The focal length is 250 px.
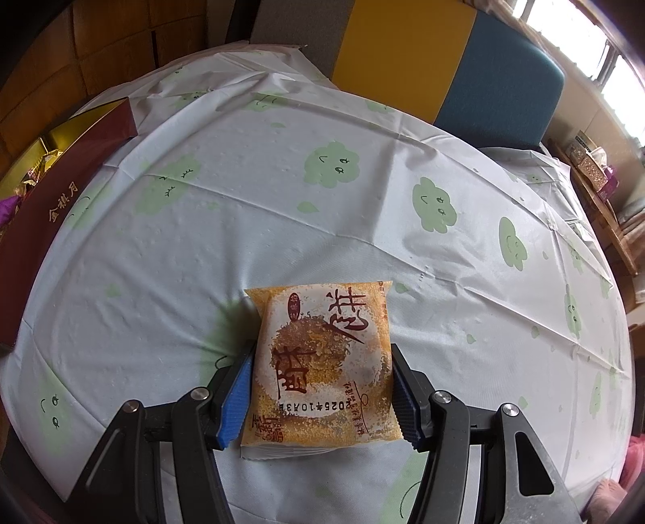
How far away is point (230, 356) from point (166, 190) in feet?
0.427

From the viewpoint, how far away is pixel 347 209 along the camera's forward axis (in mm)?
165

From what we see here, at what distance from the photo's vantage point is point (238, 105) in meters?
0.217

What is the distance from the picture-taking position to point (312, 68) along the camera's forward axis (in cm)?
51.9

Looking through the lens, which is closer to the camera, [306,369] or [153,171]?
[306,369]

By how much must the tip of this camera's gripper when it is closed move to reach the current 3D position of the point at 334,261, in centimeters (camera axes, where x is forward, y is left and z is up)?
(1.5, -0.7, 4.8)

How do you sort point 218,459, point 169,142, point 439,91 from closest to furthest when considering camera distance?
point 218,459 < point 169,142 < point 439,91

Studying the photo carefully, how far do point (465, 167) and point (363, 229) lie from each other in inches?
7.04

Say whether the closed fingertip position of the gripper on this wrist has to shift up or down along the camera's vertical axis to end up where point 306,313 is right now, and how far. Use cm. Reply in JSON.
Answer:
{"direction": "up", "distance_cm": 2.3}

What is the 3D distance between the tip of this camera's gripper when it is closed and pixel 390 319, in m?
0.041

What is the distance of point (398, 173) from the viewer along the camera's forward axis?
19.5 centimetres

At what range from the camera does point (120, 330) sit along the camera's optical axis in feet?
0.334

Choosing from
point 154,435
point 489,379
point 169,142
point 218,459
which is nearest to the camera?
point 154,435

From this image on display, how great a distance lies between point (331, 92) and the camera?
261 mm

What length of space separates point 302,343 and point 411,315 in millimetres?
73

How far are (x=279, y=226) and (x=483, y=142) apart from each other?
2.667 feet

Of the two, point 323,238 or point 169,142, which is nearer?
point 323,238

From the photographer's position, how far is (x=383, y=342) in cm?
9.8

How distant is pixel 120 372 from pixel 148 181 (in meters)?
0.144

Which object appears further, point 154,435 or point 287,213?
point 287,213

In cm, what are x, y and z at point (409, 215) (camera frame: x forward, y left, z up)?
(17.3, -6.7, 5.0)

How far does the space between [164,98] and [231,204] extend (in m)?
0.275

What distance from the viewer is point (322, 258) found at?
144mm

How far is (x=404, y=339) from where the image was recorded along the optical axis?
0.426 ft

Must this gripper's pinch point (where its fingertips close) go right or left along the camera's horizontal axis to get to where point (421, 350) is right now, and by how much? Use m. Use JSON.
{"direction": "right", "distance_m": 0.056}

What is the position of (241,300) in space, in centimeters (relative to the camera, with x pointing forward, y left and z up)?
(12.5, 4.1, -1.0)

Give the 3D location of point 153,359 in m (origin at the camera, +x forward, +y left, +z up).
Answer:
(0.101, 0.085, -0.039)
